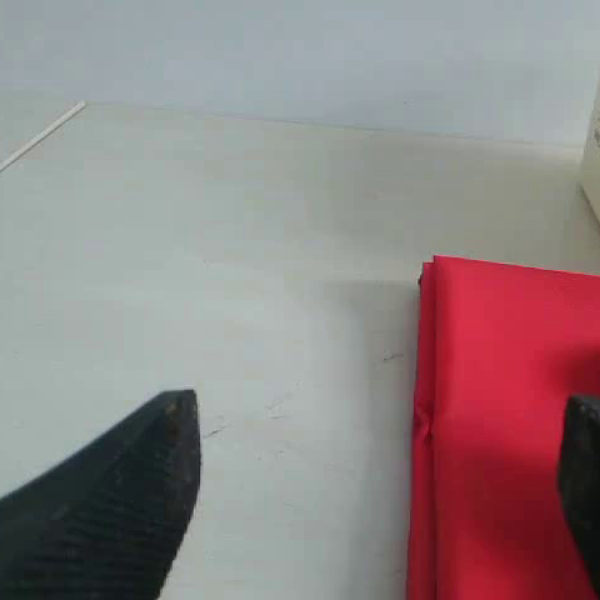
To center the gripper on the red cloth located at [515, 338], go left or right?
right

Given the gripper's current pointing direction, how far ahead of the fingertips is the red cloth? (in centimeters) Roughly is fine.
22 cm

